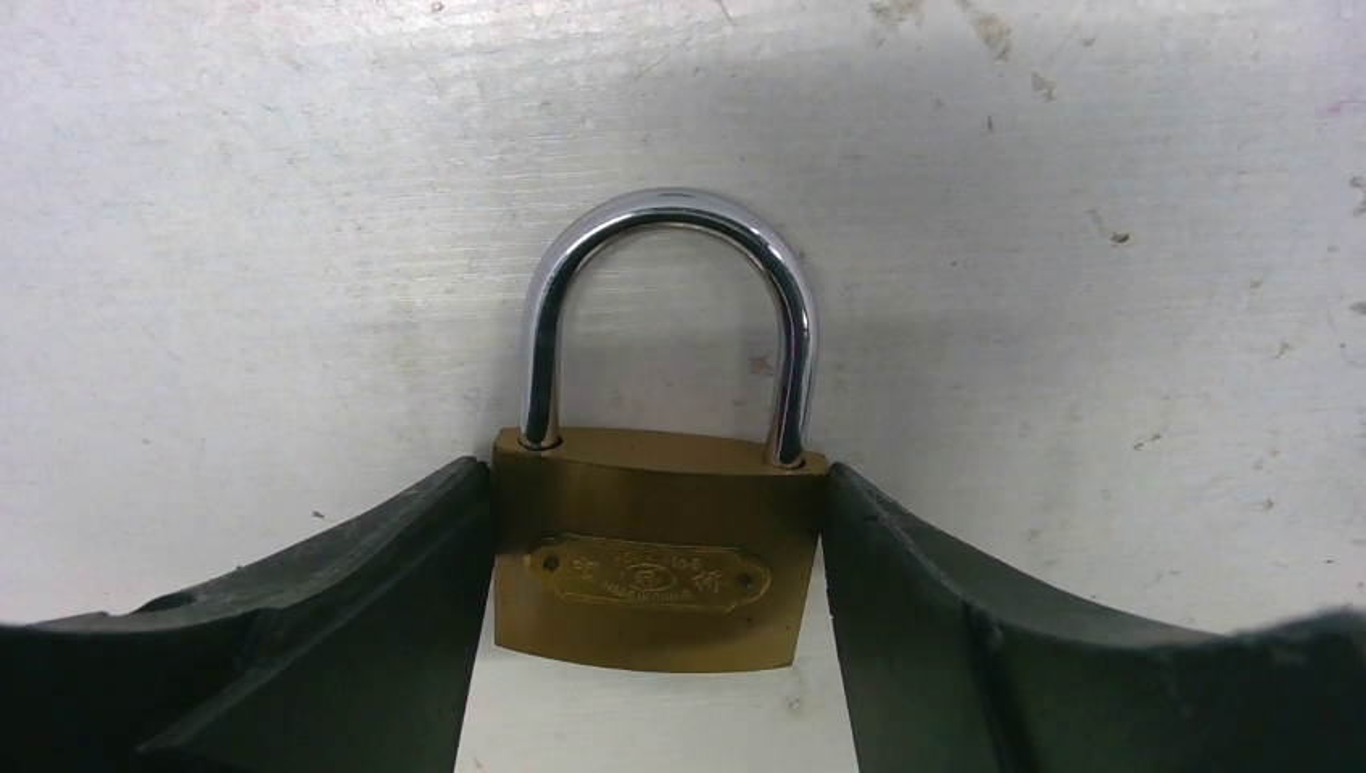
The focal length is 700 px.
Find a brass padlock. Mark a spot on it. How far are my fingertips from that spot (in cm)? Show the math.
Where the fingertips would meet: pixel (655, 474), depth ~ 14.9 cm
Brass padlock: pixel (656, 522), depth ~ 13.9 cm
Forward = object depth - fingertip depth = 13.9 - 14.9 = -1.0 cm
Right of the fingertips ~ 0.1 cm
Down from the fingertips ~ 0.9 cm
Total distance = sqrt(forward**2 + right**2 + down**2) = sqrt((-1.0)**2 + 0.1**2 + 0.9**2) = 1.3 cm
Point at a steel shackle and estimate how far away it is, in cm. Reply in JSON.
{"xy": [666, 208], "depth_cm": 12.8}
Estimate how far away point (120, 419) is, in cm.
14.9
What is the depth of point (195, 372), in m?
0.144
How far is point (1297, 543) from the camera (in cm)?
15.7
